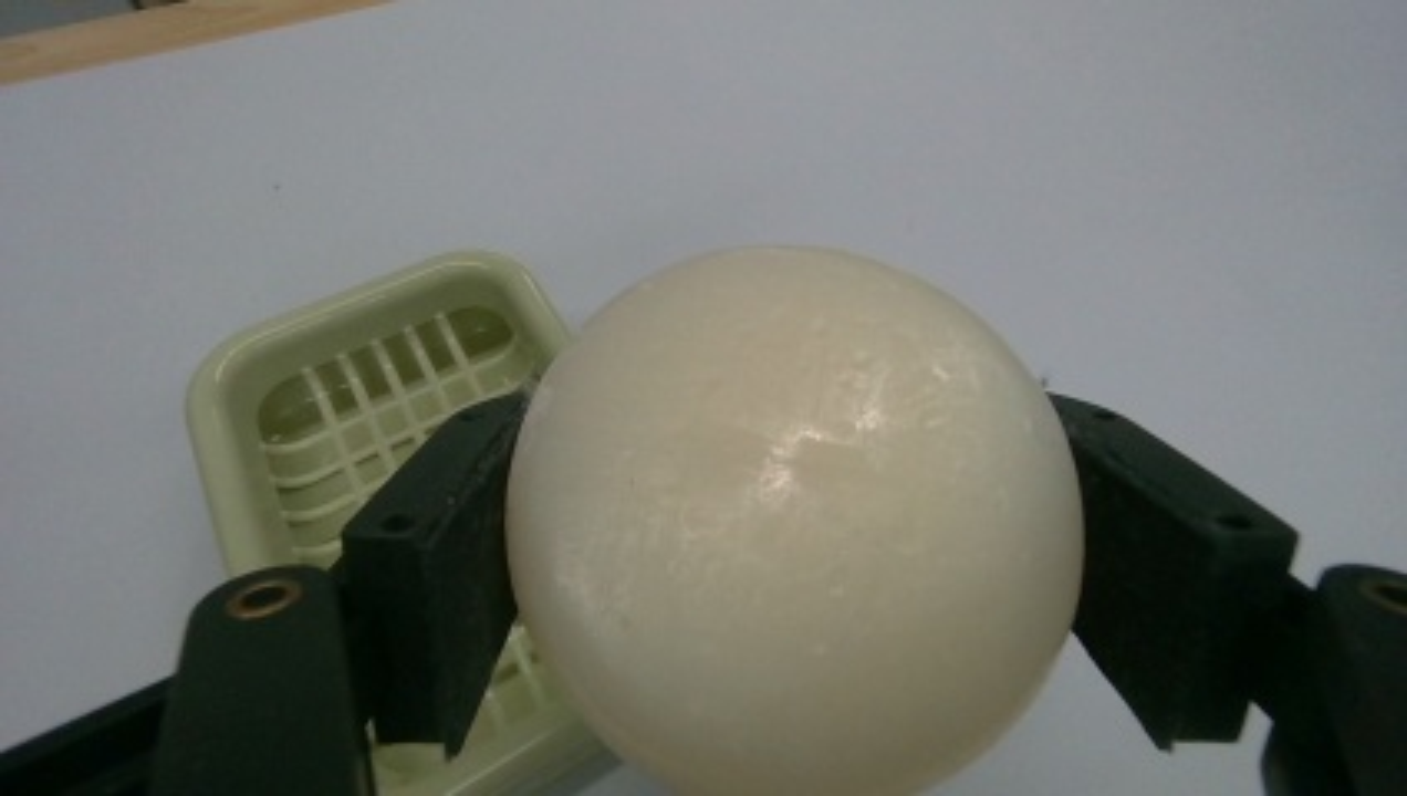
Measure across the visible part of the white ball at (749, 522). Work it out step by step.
True span ≈ 6.1 cm
Edge pixels: (509, 522), (1080, 522)
Span in pixels = 1080 - 509 = 571 px
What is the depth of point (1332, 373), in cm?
22.6
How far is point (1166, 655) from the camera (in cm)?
7.1
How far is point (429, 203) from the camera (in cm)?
23.9
